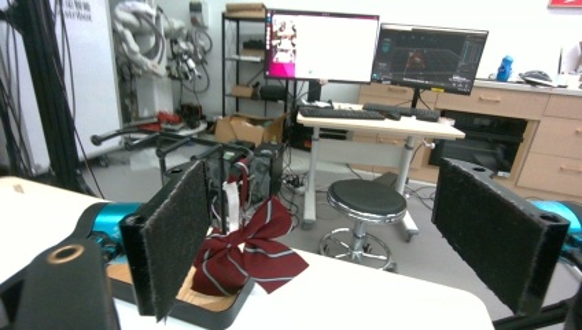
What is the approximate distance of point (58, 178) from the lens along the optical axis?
131.9 centimetres

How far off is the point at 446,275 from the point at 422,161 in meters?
1.245

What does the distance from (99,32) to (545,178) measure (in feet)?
11.034

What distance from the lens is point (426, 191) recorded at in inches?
92.22

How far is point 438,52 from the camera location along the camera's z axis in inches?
62.91

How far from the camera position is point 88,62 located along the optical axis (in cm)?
200.1

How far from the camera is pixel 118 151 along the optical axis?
2.626 metres

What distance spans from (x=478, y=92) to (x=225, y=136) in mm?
2101

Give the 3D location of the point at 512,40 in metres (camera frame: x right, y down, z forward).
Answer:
(1.733, -0.967, 2.311)

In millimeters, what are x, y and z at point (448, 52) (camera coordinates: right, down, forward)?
(840, -595, 1582)

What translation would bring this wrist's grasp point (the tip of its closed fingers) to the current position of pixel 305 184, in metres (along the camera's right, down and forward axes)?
(0.099, 0.143, 2.088)

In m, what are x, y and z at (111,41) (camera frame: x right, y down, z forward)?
(-1.280, -0.877, 2.120)

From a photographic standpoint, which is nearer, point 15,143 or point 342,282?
point 342,282

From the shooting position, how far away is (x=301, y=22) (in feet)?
5.238

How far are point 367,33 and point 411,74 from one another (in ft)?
1.117

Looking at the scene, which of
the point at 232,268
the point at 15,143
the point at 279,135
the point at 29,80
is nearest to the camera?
the point at 232,268

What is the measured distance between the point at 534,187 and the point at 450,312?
245.9cm

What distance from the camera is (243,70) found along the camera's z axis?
3.375m

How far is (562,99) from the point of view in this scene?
202.6cm

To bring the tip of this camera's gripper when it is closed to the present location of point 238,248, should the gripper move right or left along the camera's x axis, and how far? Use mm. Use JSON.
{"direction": "left", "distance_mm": 68}

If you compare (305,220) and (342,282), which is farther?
(305,220)

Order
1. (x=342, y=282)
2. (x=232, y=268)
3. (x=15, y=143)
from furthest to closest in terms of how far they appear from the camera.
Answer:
(x=15, y=143)
(x=342, y=282)
(x=232, y=268)

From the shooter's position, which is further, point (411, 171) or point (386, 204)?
point (411, 171)

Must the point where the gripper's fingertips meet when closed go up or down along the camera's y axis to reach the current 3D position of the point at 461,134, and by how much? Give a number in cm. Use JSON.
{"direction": "up", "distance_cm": 15.1}

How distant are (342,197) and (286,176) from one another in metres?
1.132

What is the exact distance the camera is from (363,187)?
4.165 ft

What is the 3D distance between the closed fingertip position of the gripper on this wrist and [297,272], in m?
0.284
